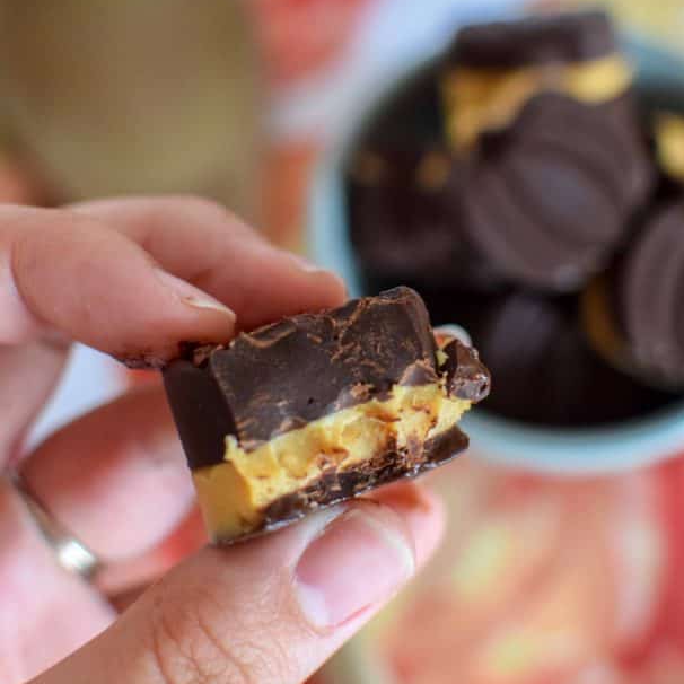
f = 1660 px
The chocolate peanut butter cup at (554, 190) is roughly 3 cm across.
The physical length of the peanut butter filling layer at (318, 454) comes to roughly 3 cm.
